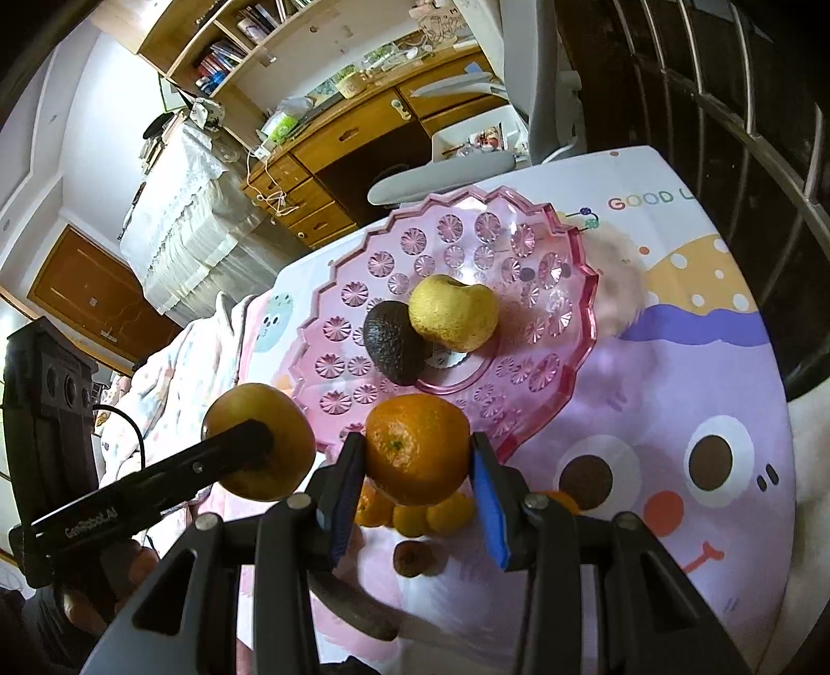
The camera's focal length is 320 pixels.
How wide must the gripper open to fit around the yellow pear near (456, 315)? Use cm. 5.1 cm.
Does the orange near (416, 434) have a width larger than 2 cm? Yes.
Let me know the depth of the yellow pear near (456, 315). Use cm. 23.2 cm.
If you measured the yellow pear near (456, 315) with a tape, what would you get along its longest side? Use cm. 7.2 cm.
Of the avocado and the orange near (416, 434), which lies nearer to the camera? The orange.
Camera distance of the pink scalloped plastic plate? Use cm. 27.6 cm.
